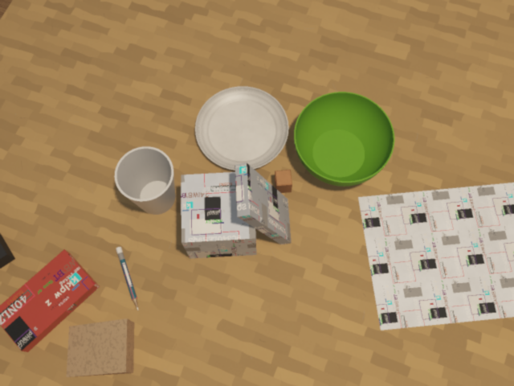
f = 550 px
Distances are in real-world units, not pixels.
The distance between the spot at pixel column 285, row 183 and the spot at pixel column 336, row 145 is 125 mm.
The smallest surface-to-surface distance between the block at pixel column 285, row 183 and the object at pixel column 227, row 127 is 24 mm.
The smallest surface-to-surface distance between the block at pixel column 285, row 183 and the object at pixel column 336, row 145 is 20 mm.
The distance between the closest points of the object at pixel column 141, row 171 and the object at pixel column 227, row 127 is 71 mm.
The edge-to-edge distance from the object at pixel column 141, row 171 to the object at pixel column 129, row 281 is 67 mm.
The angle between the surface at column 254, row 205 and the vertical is 21 deg.
